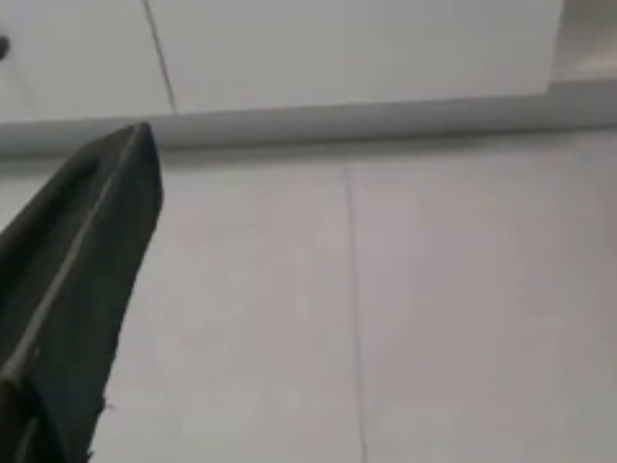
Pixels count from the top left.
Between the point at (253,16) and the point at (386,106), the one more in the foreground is the point at (253,16).
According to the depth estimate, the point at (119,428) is 799mm from the camera.
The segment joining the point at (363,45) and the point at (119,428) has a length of 428mm.
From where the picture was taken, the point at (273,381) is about 822mm away.
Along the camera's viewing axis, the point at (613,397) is 789mm out.
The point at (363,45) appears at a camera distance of 826mm.
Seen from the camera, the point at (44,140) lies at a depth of 986mm.
